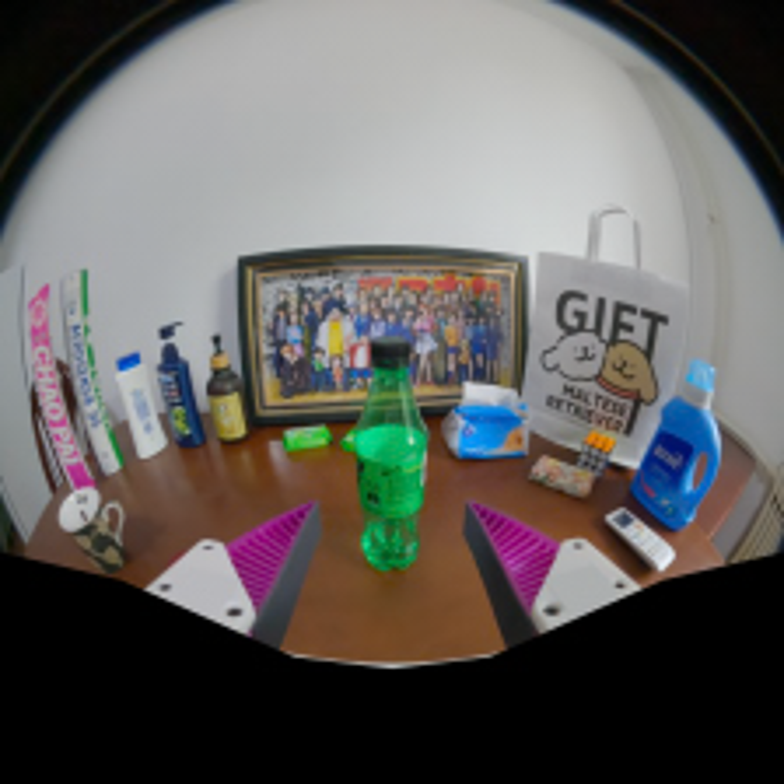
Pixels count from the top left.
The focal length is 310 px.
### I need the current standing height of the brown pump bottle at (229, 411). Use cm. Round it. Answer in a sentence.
It stands 17 cm high.

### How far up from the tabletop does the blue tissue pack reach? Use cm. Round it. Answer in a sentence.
It's 8 cm tall.

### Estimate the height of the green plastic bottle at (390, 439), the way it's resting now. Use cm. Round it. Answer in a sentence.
It stands 24 cm high.

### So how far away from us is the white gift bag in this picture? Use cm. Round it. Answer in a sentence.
I'd say 43 cm.

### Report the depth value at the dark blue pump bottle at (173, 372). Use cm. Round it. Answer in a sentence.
I'd estimate 45 cm.

